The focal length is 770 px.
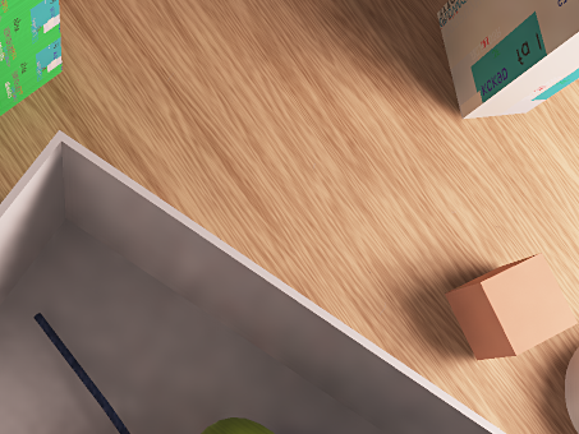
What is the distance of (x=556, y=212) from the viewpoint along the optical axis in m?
0.647

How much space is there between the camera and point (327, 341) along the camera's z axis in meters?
0.430

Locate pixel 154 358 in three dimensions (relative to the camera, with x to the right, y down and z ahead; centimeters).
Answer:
(-9.4, 9.8, 53.1)

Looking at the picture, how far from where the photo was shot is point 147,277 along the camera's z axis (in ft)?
1.783

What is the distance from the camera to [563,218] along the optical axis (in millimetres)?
647

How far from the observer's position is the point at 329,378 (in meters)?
0.510

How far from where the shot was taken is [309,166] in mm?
599

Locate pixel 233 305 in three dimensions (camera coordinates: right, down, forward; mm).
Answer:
(-35, 56, 483)

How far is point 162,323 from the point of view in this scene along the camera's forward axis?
0.539m

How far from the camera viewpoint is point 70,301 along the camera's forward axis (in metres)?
0.526

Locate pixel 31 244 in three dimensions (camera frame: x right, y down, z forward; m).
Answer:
(-0.163, 0.017, 0.479)

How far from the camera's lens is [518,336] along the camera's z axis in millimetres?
549
